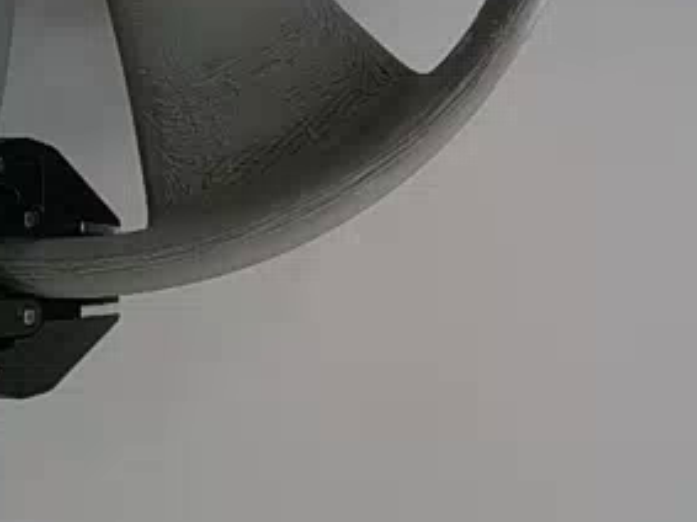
Query: Check if the wheel seen at <227, 116> is closer to camera than point <395, 419>.
Result: Yep.
Query: How far is point <321, 80> from the wheel seen at <227, 116>, in cm? Round it.
Result: 3 cm.
Query: Depth-wise, which is further back, point <577, 225> or point <314, 82>?
Result: Point <577, 225>.
